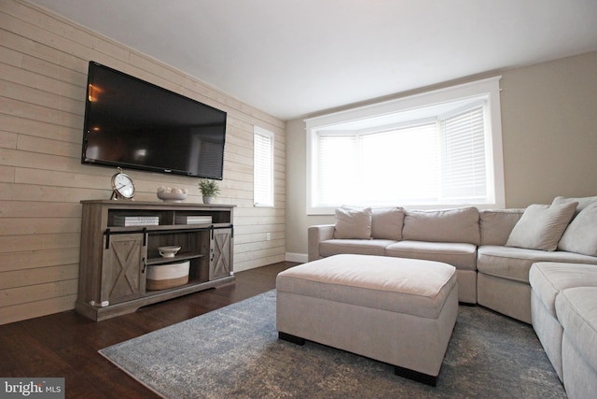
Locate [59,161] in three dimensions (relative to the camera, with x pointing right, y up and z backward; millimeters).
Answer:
(-1930, 309, -2121)

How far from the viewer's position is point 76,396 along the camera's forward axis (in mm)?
1114

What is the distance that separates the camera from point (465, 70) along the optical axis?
118 inches

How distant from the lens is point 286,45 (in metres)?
2.55

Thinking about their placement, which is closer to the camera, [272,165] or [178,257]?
[178,257]

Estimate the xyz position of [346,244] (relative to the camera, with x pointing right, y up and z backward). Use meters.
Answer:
(0.54, -0.51, -2.98)

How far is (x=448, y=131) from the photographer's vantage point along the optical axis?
346cm

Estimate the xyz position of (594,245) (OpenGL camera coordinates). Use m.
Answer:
(1.99, -0.31, -1.77)

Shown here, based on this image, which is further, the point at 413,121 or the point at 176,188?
the point at 413,121

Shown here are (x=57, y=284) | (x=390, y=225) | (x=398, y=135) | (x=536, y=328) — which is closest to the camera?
(x=536, y=328)

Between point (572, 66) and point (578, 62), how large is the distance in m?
0.06

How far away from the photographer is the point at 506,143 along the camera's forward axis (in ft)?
9.64

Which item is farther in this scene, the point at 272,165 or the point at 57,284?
the point at 272,165

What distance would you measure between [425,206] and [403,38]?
1985mm

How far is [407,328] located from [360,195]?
2.95 meters

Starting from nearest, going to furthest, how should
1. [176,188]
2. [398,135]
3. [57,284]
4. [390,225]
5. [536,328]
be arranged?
[536,328]
[57,284]
[176,188]
[390,225]
[398,135]

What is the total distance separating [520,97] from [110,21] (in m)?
4.08

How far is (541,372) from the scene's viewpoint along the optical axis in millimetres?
1294

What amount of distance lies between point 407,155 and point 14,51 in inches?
162

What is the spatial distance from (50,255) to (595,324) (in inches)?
123

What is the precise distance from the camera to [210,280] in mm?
2746

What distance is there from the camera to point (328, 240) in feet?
10.5

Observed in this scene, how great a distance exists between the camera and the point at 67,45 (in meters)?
2.18
